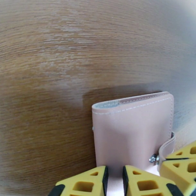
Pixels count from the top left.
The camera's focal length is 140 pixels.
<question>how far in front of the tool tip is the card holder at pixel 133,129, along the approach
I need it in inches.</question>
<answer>0.4 inches</answer>
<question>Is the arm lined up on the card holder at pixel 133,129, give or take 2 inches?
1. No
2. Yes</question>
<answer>2</answer>
